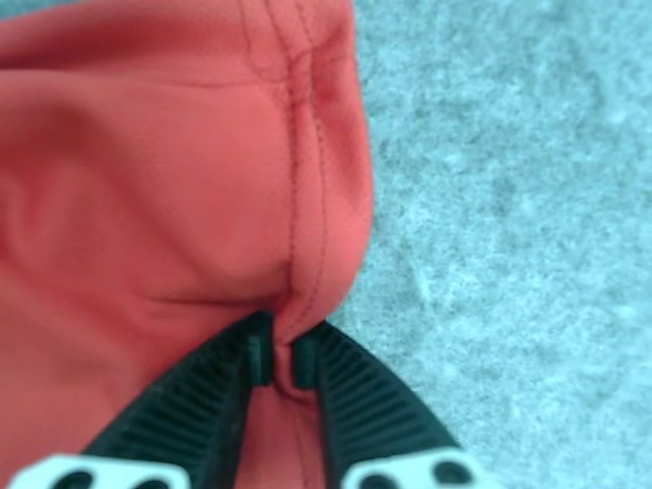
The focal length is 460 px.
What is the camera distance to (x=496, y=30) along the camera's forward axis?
133mm

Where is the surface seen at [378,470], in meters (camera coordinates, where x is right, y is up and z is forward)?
(0.007, -0.037, 0.075)

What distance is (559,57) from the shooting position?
0.133m

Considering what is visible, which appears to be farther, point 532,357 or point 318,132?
point 532,357

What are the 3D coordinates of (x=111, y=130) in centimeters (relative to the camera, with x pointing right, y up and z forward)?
(-5.4, 2.8, 11.3)

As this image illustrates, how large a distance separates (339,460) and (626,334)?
0.352ft

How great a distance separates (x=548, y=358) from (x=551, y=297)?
0.062 feet

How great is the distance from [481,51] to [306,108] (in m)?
0.056

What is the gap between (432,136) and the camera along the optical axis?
0.447 ft

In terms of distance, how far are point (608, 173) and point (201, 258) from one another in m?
0.120

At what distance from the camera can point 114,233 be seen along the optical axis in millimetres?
121

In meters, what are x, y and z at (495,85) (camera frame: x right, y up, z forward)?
(0.047, 0.046, 0.134)

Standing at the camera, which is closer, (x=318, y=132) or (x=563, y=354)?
(x=318, y=132)

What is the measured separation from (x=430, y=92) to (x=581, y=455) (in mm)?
122

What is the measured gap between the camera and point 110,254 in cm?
12.3

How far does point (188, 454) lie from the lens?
81mm

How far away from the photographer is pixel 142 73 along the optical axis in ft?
0.383

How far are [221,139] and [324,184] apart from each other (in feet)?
0.094

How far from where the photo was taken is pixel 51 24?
0.364 feet

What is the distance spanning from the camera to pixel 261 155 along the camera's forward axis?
4.64 inches
